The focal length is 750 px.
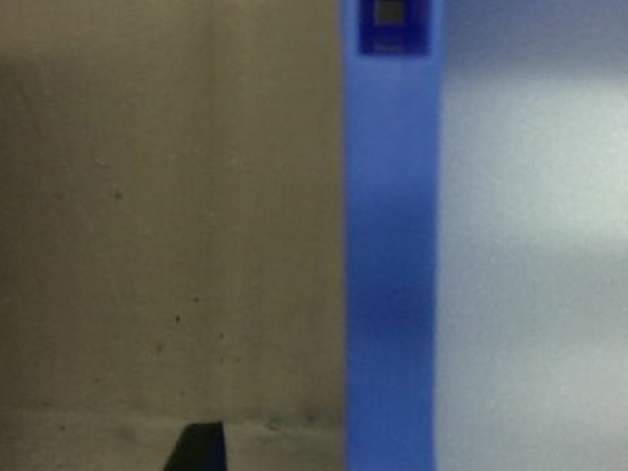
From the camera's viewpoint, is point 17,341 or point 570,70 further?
point 17,341

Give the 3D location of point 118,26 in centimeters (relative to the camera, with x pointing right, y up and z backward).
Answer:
(-5.7, 6.1, -22.2)

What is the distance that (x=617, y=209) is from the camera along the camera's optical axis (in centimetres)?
21.8

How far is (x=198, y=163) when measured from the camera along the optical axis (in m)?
0.233

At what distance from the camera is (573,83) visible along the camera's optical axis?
0.689 feet

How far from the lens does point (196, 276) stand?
244 mm

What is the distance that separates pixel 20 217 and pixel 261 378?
3.61 inches

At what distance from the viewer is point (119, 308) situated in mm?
250

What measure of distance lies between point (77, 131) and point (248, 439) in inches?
4.52

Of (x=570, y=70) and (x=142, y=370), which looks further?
(x=142, y=370)

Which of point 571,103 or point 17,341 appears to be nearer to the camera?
point 571,103

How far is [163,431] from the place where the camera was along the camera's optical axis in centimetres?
26.3

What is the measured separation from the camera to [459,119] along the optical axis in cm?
21.6

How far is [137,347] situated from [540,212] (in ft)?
0.445

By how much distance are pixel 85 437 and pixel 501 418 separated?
13.8 centimetres

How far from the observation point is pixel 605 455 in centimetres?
24.1

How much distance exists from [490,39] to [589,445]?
13.3cm

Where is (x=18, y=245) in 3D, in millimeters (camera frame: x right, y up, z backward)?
(-92, -3, -247)

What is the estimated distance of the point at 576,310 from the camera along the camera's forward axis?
0.227 metres

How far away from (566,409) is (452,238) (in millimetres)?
68

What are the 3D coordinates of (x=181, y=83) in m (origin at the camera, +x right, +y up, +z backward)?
(-0.039, 0.045, -0.226)
